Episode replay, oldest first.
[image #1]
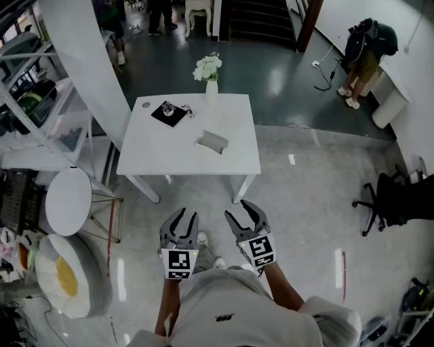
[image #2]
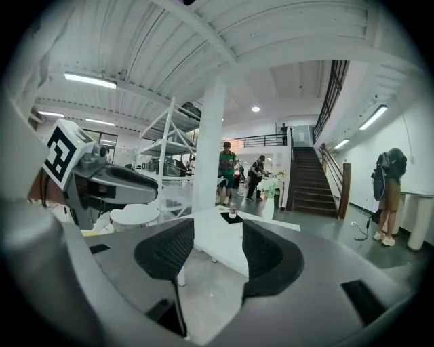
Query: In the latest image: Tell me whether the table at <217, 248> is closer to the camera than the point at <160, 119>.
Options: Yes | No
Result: Yes
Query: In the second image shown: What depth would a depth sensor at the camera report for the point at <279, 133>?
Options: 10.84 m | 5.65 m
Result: 5.65 m
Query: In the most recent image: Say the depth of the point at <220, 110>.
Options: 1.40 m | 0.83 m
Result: 1.40 m
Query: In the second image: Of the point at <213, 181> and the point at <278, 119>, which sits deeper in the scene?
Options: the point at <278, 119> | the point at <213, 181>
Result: the point at <278, 119>
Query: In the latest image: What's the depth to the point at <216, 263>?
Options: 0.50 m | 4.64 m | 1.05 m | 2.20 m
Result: 1.05 m
